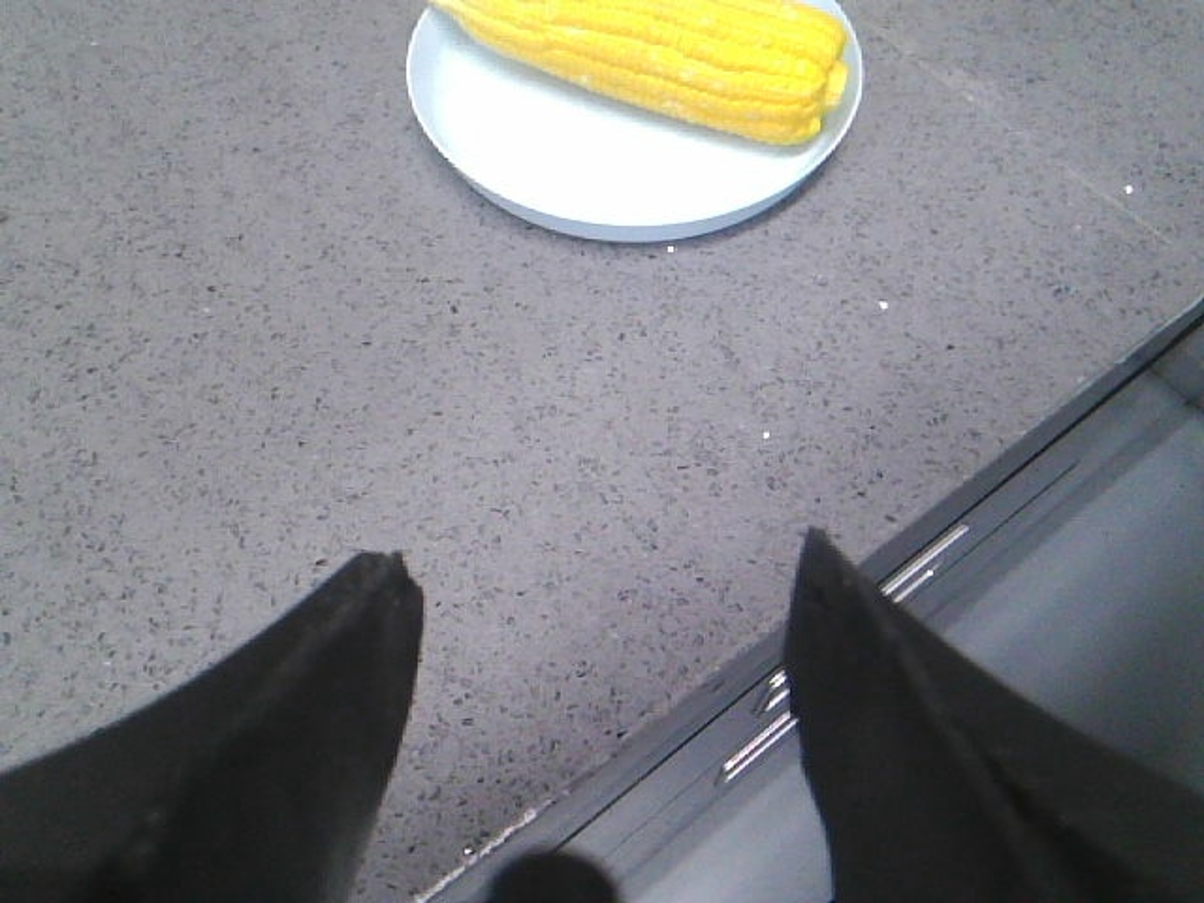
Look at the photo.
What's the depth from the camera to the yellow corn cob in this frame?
33.9 centimeters

